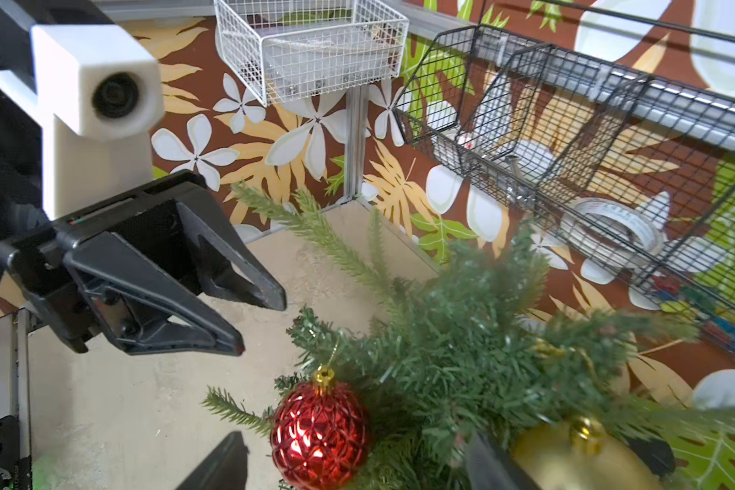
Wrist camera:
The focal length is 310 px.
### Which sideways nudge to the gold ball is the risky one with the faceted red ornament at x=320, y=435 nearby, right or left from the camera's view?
left

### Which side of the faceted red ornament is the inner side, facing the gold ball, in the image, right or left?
right

